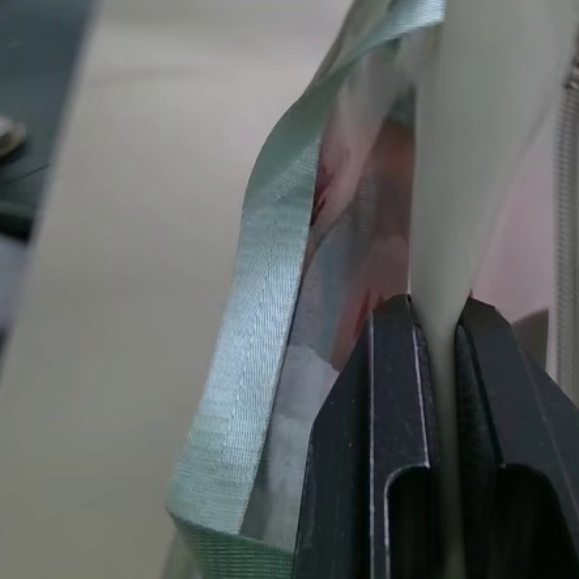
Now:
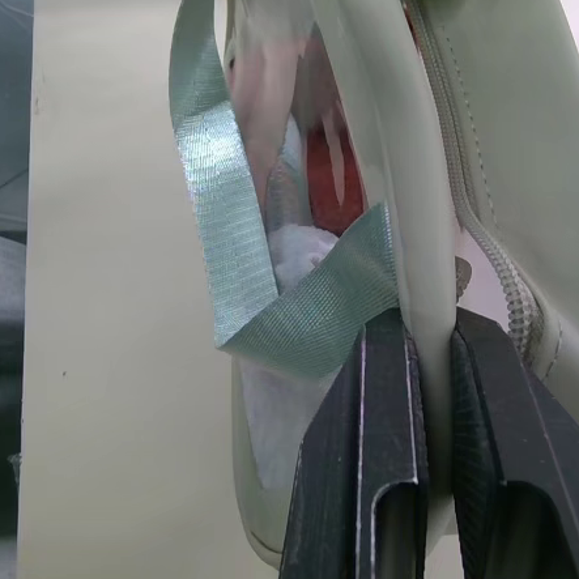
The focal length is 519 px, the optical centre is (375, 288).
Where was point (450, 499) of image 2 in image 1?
on the gripper
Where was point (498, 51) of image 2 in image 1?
hidden
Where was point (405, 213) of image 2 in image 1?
moved
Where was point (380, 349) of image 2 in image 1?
on the gripper
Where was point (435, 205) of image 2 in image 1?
moved
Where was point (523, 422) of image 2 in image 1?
on the gripper
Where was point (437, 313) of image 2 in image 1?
moved
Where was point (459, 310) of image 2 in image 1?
on the gripper
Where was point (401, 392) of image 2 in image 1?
on the gripper
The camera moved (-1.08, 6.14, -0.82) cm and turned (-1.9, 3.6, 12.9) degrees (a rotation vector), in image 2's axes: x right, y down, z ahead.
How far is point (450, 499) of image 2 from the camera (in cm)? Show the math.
In image 1: it moves with the camera, so can't triangulate
Estimated depth ~ 7.5 cm
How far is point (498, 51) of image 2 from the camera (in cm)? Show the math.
In image 1: hidden, so can't triangulate
Estimated depth ~ 12.6 cm
